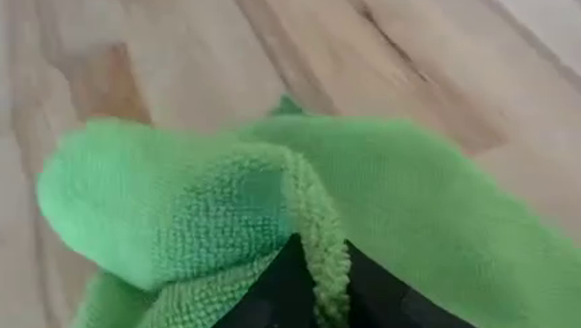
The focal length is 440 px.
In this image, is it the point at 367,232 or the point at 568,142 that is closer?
the point at 367,232

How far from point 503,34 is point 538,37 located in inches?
0.81

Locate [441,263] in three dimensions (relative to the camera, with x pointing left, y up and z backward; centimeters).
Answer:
(-5.5, -3.7, -16.1)

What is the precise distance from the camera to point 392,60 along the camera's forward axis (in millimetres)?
255

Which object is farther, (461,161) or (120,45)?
(120,45)

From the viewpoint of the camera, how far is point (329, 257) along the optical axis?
0.290 feet

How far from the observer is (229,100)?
23.4 centimetres

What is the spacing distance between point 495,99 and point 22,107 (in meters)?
0.25

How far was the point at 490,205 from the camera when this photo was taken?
17.5 cm

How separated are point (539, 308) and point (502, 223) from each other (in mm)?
33

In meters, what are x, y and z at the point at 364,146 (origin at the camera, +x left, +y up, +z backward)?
(-0.031, 0.007, -0.186)

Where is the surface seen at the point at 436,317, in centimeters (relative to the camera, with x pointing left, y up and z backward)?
(-2.2, -2.3, -6.5)

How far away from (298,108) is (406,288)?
0.526 feet

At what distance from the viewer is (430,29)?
272mm

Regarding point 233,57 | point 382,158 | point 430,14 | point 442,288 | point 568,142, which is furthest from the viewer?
point 430,14

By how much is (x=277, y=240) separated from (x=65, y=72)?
202 millimetres

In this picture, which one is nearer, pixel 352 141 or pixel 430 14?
pixel 352 141

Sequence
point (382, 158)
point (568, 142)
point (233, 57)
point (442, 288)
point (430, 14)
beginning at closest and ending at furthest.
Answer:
point (442, 288), point (382, 158), point (568, 142), point (233, 57), point (430, 14)

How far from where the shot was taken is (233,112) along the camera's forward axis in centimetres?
23.0

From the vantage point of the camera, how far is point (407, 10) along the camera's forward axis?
0.932 ft

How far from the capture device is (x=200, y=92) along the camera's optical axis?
9.38 inches

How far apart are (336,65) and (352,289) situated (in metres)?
0.19

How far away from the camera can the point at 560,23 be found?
0.28m
